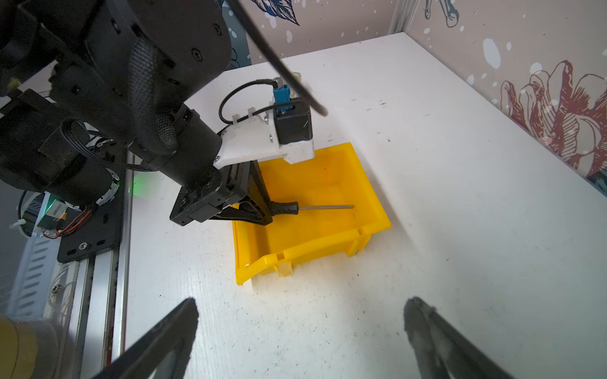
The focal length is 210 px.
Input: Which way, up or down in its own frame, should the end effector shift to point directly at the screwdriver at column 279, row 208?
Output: Move the gripper down.
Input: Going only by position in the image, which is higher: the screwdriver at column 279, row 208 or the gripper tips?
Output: In the image, the screwdriver at column 279, row 208 appears higher than the gripper tips.
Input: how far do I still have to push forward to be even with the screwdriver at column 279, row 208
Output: 16.5 centimeters along the approach axis.
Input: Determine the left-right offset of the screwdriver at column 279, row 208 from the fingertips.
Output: 2.6 centimeters to the left.
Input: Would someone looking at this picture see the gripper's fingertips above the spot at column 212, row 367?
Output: Yes.
